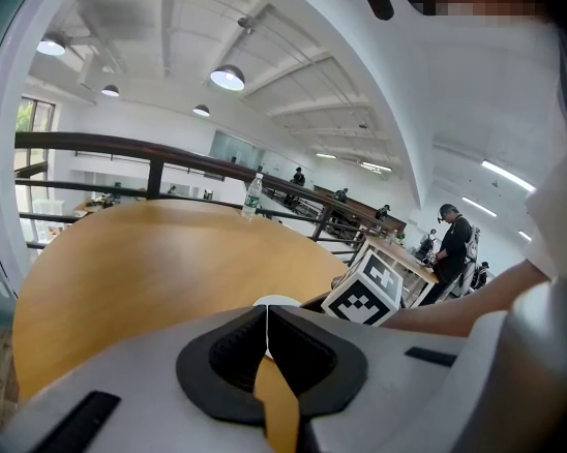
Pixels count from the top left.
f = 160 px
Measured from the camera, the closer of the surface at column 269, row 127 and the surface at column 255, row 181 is the surface at column 255, row 181.
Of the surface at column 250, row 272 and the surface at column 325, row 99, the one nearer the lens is the surface at column 250, row 272.
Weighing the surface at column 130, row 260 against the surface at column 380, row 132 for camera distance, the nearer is the surface at column 130, row 260.
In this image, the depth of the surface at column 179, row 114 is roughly 4.09 meters.
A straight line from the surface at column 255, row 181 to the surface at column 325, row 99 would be 4.83 meters long.
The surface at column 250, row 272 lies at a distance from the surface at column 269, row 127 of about 7.42 meters.
